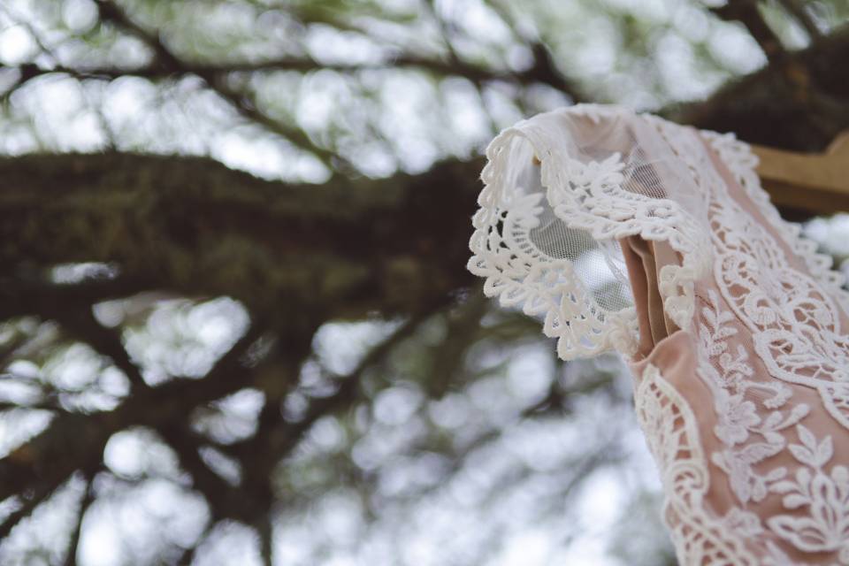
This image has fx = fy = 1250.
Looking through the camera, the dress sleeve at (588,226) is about 0.837 m away.
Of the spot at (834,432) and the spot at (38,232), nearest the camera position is the spot at (834,432).
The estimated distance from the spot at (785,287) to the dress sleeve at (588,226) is 0.227 m.
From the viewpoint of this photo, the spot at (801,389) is 0.851 m away.
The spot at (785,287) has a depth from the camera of 0.978 m.
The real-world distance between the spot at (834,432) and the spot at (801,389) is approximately 0.043 m.
